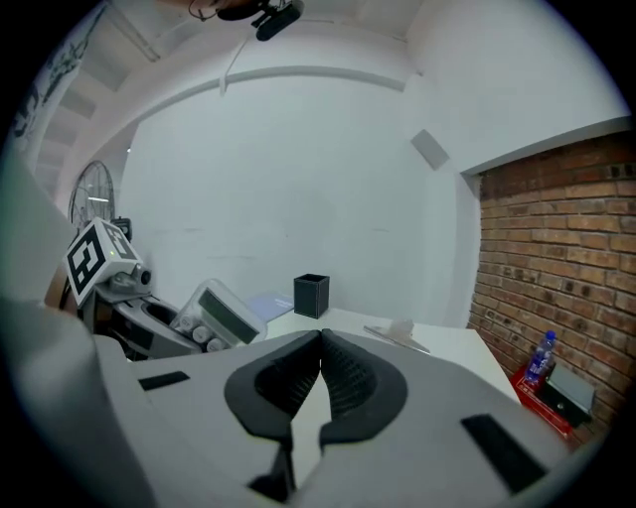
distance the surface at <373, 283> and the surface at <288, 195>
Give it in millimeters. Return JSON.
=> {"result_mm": 661}
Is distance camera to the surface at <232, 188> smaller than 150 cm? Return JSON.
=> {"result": true}
